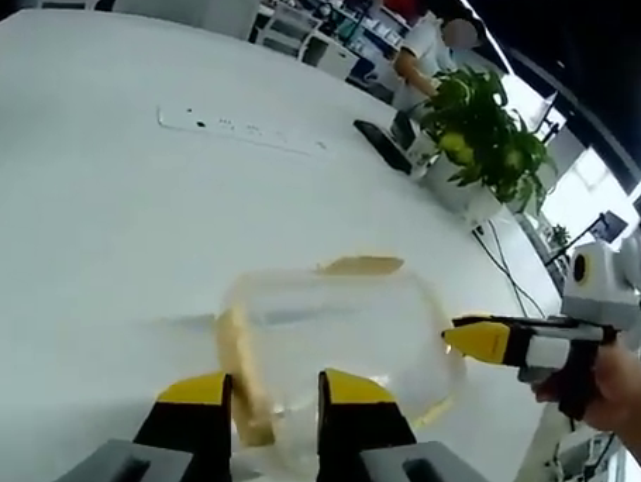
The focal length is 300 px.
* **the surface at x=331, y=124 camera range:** 58.9cm
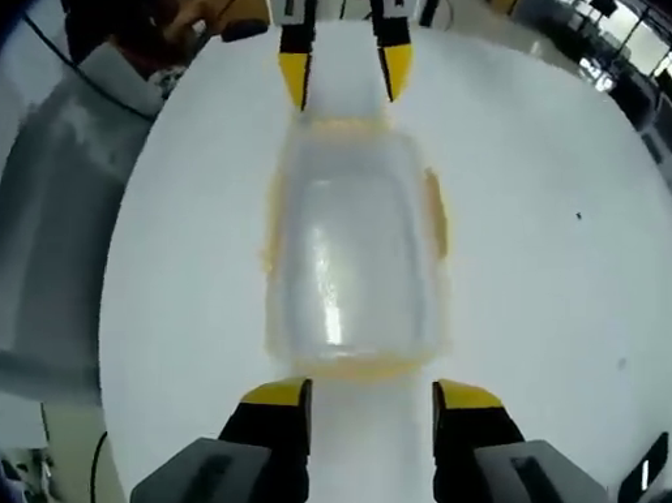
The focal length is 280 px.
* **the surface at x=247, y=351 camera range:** 20.8cm
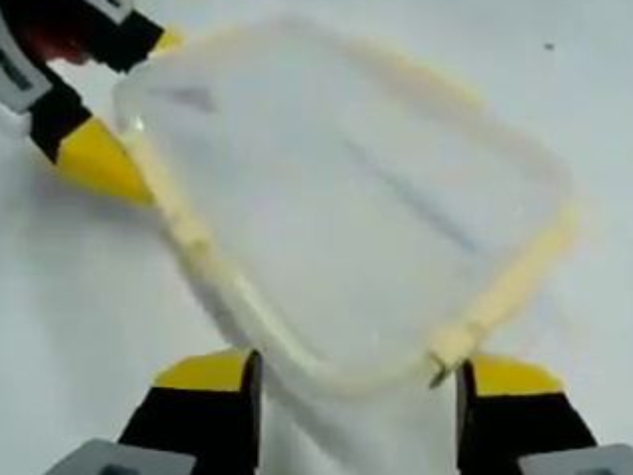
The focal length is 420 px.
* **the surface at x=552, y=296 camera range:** 16.7cm
